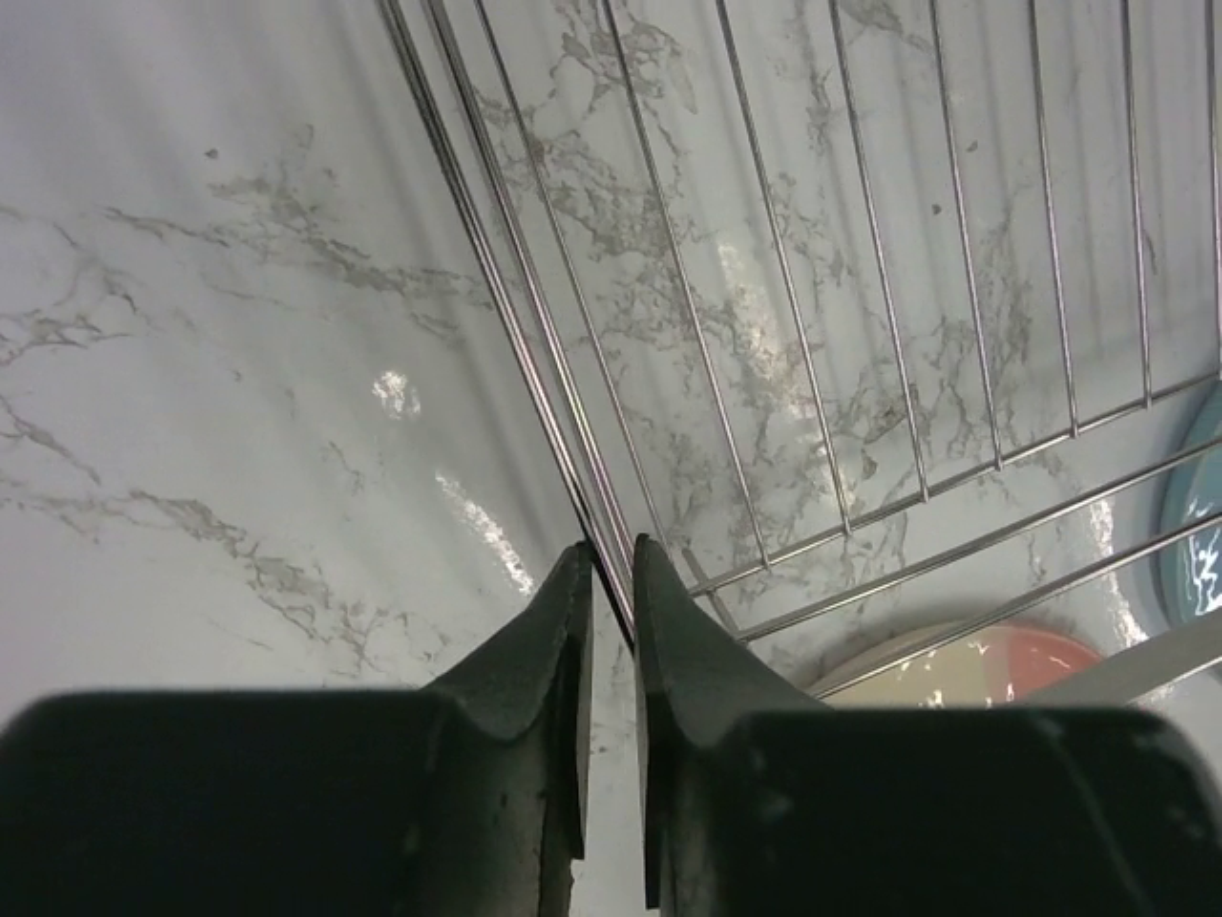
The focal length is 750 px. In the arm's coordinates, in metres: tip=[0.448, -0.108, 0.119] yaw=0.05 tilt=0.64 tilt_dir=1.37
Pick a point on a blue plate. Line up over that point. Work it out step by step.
Blue plate: at (1190, 564)
Going straight down, the gripper lands at: (561, 439)
Error right in the picture: about 0.259 m
Error up in the picture: about -0.066 m
Picture right, in the arm's axes = (cos(yaw), sin(yaw)) = (cos(0.05), sin(0.05)) = (0.999, 0.050)
Picture up, in the arm's axes = (-sin(yaw), cos(yaw)) = (-0.050, 0.999)
Move = error right * picture right + error up * picture up = 0.259 * (0.999, 0.050) + (-0.066) * (-0.050, 0.999) = (0.262, -0.053) m
Goal = tip + move = (0.448, -0.108) + (0.262, -0.053) = (0.710, -0.161) m
Distance to move = sqrt(0.262^2 + (-0.053)^2) = 0.267 m
Lined up already (within 0.02 m)? 0.267 >= 0.02, so no
